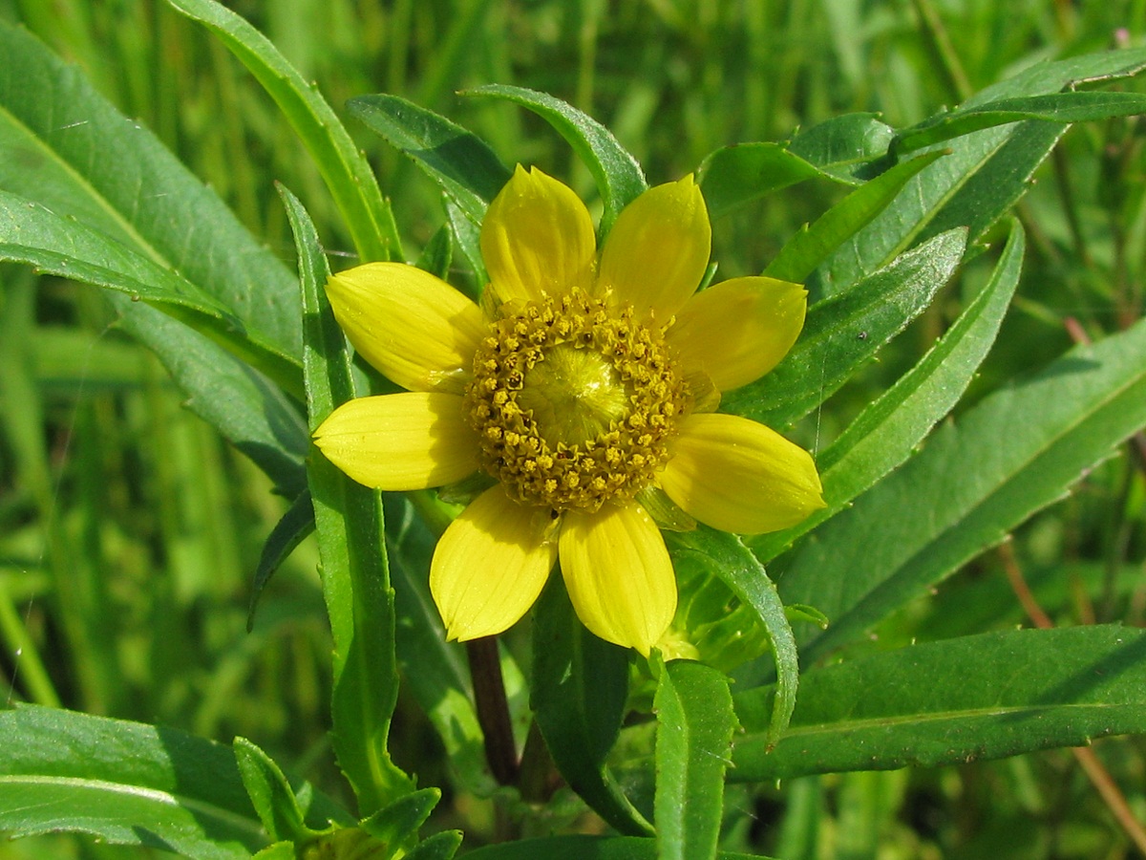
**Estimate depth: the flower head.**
approximately 155 mm

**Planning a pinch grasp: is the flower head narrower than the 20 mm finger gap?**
no

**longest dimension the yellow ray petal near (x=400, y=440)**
approximately 14 mm

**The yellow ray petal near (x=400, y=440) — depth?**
approximately 149 mm

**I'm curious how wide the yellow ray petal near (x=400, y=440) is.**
approximately 8 mm

